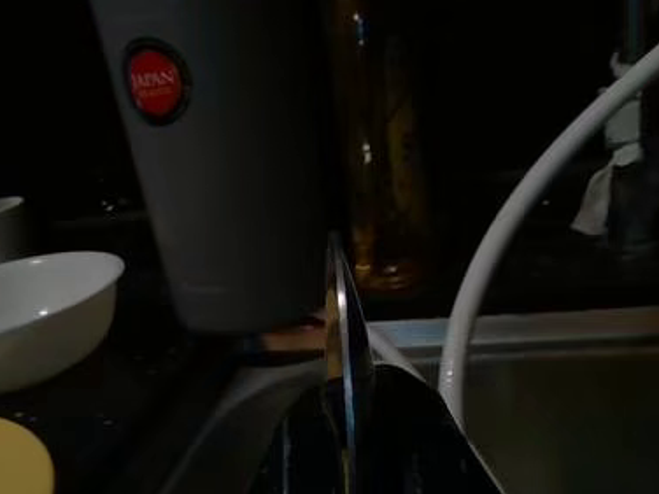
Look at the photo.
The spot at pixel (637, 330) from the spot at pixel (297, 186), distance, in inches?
It comes to 8.5 in.
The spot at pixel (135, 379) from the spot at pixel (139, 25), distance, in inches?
It comes to 7.8 in.
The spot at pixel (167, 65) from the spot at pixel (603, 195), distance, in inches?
It comes to 10.5 in.
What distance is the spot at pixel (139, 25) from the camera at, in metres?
Close to 0.391 m.
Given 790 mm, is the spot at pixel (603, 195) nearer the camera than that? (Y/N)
Y
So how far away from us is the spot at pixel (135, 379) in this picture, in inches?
Approximately 15.7 in.
